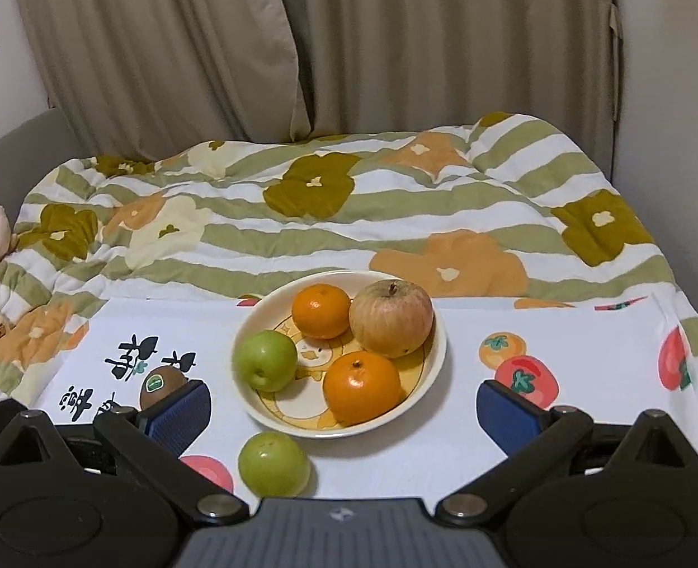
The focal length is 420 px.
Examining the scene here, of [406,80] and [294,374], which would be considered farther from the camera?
[406,80]

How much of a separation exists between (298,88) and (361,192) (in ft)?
1.55

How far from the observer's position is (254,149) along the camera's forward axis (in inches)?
49.28

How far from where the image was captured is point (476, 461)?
0.29 meters

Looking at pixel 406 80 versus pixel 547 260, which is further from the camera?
pixel 406 80

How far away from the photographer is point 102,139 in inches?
58.71

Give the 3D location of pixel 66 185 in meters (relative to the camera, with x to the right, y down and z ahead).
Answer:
(-0.982, -0.348, 1.182)

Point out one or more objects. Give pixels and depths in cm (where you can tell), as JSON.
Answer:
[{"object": "brown kiwi", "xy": [161, 385]}, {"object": "cream plate", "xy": [437, 358], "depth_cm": 33.8}, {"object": "green apple", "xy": [265, 361], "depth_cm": 34.5}, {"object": "reddish-yellow apple", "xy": [391, 317], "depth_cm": 34.1}, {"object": "white cloth", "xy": [585, 355], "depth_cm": 34.9}, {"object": "striped flowered quilt", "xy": [334, 210], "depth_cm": 95.2}]

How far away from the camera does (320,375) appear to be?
0.38 meters

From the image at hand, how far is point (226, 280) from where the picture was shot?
85.6 centimetres

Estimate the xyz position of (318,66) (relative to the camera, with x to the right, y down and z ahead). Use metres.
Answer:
(-0.093, -0.681, 1.181)

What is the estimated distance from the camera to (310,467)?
291 mm

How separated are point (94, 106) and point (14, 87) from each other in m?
0.40

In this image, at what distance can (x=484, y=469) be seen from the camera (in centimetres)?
28.8

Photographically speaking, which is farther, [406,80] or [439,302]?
[406,80]

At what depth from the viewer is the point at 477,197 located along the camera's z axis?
85.1 cm

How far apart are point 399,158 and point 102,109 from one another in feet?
4.12

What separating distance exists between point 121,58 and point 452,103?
4.129ft
